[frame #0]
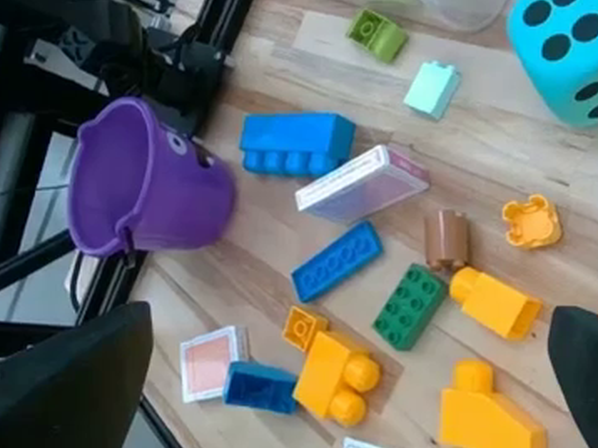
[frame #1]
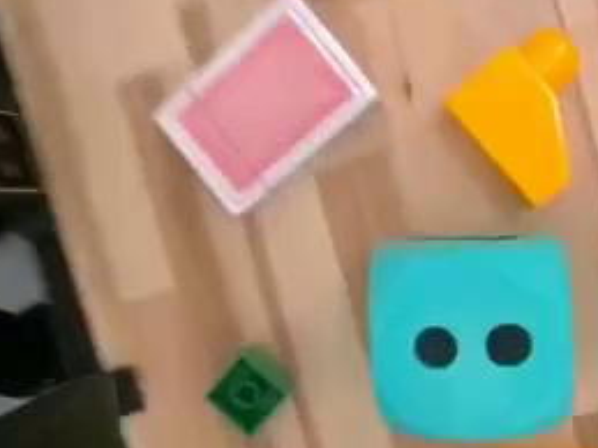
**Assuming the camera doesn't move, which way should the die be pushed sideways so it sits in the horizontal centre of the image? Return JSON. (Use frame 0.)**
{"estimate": "left"}

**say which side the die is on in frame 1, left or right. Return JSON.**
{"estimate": "right"}

